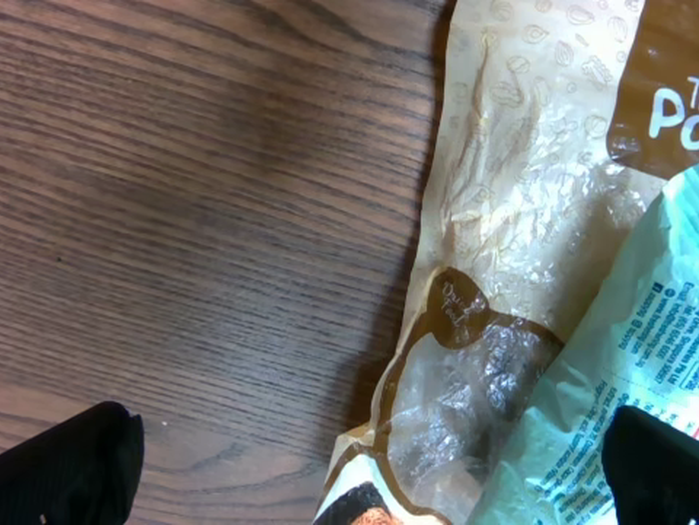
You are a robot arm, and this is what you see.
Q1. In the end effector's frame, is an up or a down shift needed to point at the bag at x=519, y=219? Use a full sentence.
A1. In the end effector's frame, the vertical direction toward the bag at x=519, y=219 is up.

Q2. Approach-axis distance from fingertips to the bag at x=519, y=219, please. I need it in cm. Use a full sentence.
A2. Measured along the approach axis, the fingertips are short of the bag at x=519, y=219 by 4.2 cm.

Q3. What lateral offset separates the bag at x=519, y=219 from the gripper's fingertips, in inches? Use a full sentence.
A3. The left-right offset of the bag at x=519, y=219 with respect to the end effector is 1.6 in to the right.

